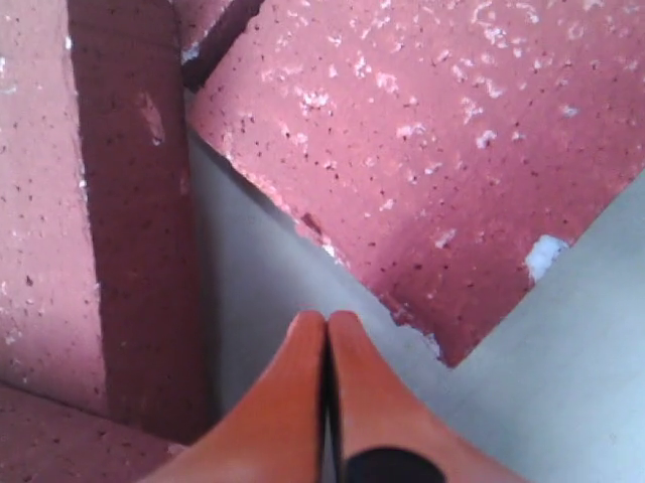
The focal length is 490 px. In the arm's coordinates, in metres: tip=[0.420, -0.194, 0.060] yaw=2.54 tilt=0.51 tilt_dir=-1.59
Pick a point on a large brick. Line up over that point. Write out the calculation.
Large brick: pixel (52, 443)
Where the gripper would land: (380, 314)
Error right in the picture ≈ -0.064 m
Error up in the picture ≈ -0.022 m
Picture right, in the arm's axes = (cos(yaw), sin(yaw)) = (cos(2.54), sin(2.54)) = (-0.824, 0.566)
Picture up, in the arm's axes = (-sin(yaw), cos(yaw)) = (-0.566, -0.824)
Move = error right × picture right + error up × picture up = -0.064 × (-0.824, 0.566) + (-0.022) × (-0.566, -0.824) = (0.065, -0.018) m
Target = tip + move = (0.420, -0.194) + (0.065, -0.018) = (0.485, -0.212) m
Length of the move = √(0.065² + (-0.018)²) = 0.067 m
Already lined up (within 0.02 m)? 0.067 ≥ 0.02, so no
